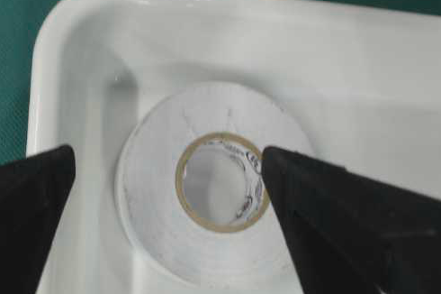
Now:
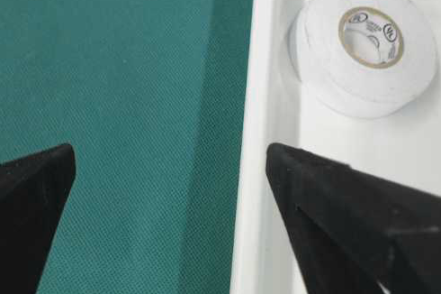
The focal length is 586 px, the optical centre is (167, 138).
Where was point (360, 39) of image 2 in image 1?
[223, 162]
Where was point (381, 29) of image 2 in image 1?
[244, 154]
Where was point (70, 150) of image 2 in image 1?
on the gripper
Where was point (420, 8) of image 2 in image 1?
[305, 97]
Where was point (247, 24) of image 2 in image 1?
hidden
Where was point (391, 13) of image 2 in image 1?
[253, 136]
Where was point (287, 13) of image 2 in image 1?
[112, 137]
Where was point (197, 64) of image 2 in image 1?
out of view
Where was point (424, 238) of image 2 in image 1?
on the gripper
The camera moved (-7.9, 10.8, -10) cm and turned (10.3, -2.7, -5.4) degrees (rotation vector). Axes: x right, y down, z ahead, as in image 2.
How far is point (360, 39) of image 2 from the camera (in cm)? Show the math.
In image 1: (223, 162)
Lens distortion: small
Without the rotation = (223, 162) rotated by (-10.3, 2.7, 5.4) degrees = (245, 277)
Parallax in y = 277 - 39 = 238 px
Pixels from centre = 277 - 138 = 139 px
Depth = (focal length × move down - pixels from centre × move ahead) / parallax = (586 × 10.8 - 139 × (-10)) / 238 = (6328.8 - (-1390)) / 238 = 7718.8 / 238 = 32.4 cm
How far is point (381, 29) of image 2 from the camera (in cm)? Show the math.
In image 1: (244, 154)
Lens distortion: small
Without the rotation = (244, 154) rotated by (-10.3, 2.7, 5.4) degrees = (267, 270)
Parallax in y = 270 - 29 = 241 px
Pixels from centre = 270 - 138 = 132 px
Depth = (focal length × move down - pixels from centre × move ahead) / parallax = (586 × 10.8 - 132 × (-10)) / 241 = (6328.8 - (-1320)) / 241 = 7648.8 / 241 = 31.7 cm
